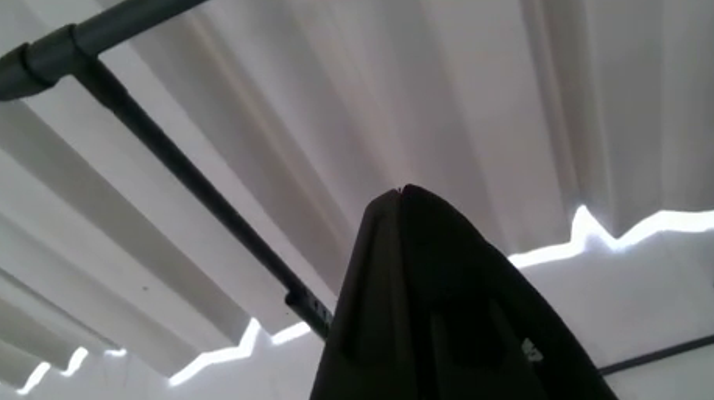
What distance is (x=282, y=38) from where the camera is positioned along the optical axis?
0.86 metres

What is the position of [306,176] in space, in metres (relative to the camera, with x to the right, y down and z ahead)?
(-0.111, -0.049, 1.104)

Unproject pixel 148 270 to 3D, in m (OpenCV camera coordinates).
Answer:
(-0.510, 0.173, 1.229)

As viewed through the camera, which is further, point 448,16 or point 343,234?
point 343,234

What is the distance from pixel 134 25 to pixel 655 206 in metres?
1.27

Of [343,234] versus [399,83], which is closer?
[399,83]

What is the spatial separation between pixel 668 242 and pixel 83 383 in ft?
6.00

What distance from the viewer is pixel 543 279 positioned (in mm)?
1304

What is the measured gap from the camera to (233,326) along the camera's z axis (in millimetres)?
1498

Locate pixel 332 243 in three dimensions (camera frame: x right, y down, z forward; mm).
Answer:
(-62, 110, 1253)

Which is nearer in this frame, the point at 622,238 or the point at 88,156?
the point at 88,156

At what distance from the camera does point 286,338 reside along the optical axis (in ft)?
4.87

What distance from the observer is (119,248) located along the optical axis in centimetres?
115.5

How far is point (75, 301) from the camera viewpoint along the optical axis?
4.253 feet

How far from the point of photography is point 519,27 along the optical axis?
2.860 ft

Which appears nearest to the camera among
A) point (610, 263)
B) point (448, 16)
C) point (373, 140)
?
point (448, 16)

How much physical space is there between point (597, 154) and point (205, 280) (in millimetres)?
1006

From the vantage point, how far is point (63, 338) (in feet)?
5.41

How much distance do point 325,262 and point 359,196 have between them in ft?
0.80

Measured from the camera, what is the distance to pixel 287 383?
1.40 metres

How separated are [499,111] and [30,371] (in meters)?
1.81

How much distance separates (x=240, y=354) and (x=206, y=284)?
29.7cm

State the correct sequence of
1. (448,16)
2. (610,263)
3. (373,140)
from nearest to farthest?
(448,16), (373,140), (610,263)
